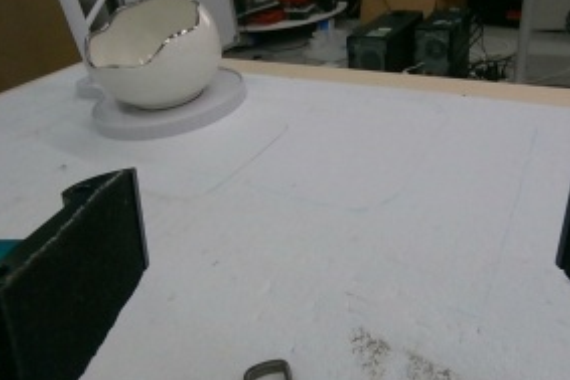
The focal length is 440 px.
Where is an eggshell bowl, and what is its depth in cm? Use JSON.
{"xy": [148, 79], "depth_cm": 40.9}
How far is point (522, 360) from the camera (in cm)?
19.0
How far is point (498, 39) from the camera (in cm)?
243.4
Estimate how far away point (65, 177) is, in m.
0.378
